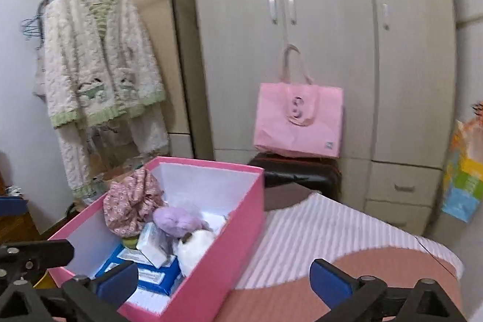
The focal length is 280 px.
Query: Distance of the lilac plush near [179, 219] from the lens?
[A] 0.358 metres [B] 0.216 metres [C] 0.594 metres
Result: A
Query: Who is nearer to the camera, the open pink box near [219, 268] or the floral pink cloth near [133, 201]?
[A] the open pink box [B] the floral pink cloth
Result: A
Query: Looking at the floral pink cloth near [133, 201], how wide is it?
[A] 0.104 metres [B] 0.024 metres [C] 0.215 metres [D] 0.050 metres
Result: A
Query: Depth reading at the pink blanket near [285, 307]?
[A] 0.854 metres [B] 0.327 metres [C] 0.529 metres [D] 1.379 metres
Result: B
